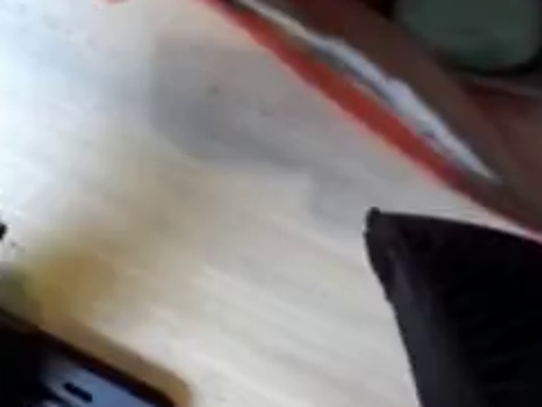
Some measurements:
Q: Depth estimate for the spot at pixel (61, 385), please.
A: About 39.1 centimeters from the camera.
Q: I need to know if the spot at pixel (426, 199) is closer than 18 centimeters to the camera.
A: no
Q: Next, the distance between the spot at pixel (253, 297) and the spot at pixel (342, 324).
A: Around 3.8 centimeters, point to point.
